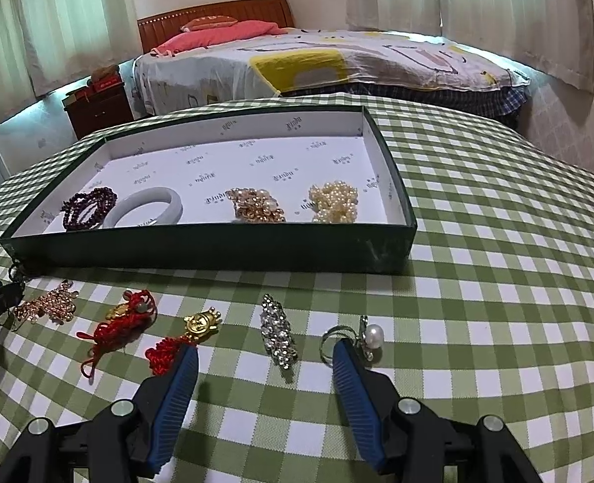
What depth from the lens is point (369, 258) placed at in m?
0.162

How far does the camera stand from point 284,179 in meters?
0.253

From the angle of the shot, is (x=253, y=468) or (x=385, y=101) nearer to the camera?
(x=253, y=468)

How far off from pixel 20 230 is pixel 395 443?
330 mm

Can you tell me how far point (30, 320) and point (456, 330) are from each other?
277 millimetres

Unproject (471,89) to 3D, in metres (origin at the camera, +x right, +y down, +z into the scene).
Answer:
(0.635, -0.558, 0.857)

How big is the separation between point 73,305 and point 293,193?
18.3cm

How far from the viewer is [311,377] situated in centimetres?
12.5

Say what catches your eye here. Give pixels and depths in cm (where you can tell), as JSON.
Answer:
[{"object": "bed", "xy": [323, 63], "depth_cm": 57.0}, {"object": "rhinestone brooch", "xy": [278, 337], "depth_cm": 13.7}, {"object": "pearl ring", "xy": [365, 337]}]

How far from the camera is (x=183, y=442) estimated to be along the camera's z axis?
3.98 inches

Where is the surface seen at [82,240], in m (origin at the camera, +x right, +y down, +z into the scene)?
(-0.143, -0.004, 0.167)

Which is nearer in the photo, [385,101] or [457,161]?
[457,161]

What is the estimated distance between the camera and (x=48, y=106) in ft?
5.314

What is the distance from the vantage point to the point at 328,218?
18.7cm

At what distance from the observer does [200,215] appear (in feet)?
0.728

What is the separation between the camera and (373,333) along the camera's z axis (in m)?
0.125

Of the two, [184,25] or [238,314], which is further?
[184,25]

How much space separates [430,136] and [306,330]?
0.298m
